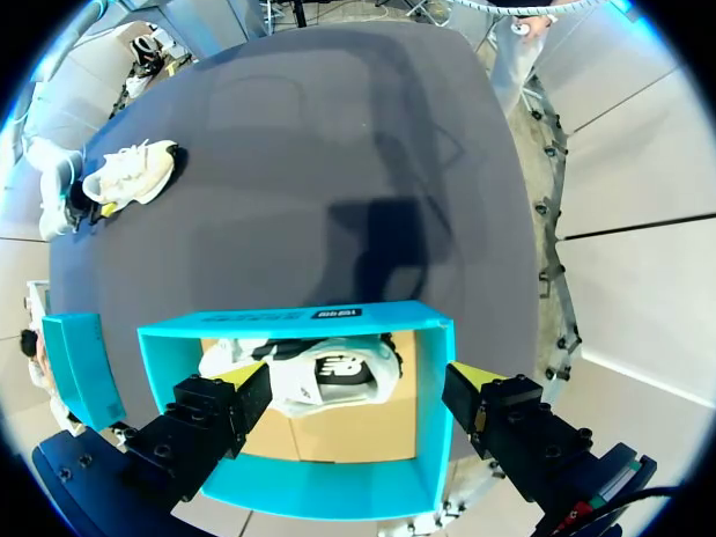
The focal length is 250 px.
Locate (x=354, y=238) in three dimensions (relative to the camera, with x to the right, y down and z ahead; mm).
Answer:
(-5, -42, 350)

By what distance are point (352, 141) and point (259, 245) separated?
219 mm

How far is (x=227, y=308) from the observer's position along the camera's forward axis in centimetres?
35.1

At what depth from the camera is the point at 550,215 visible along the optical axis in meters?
1.13

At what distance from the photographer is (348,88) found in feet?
1.17

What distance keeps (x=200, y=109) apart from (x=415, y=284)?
21.93 inches

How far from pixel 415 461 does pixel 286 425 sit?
23.7cm

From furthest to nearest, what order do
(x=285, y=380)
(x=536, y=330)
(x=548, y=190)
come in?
(x=548, y=190)
(x=536, y=330)
(x=285, y=380)

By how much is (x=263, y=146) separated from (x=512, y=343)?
21.30 inches

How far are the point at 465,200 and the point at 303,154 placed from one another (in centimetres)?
26.7

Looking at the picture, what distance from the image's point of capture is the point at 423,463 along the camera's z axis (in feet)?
0.91

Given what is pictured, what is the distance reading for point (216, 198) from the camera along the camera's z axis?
355 millimetres

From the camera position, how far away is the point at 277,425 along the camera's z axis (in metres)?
0.34

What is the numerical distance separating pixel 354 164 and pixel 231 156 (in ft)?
0.72

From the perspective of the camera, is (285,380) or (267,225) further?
(267,225)

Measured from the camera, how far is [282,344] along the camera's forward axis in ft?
0.93

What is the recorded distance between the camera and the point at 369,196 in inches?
13.85

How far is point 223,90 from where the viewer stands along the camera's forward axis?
0.36 metres

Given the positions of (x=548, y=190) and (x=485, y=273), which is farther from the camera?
(x=548, y=190)

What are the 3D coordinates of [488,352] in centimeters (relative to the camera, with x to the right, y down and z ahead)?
(21.5, 13.7, 34.4)

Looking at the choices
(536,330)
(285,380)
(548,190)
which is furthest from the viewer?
(548,190)

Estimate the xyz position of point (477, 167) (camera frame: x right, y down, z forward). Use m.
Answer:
(0.200, -0.171, 0.351)

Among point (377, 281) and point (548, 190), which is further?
point (548, 190)
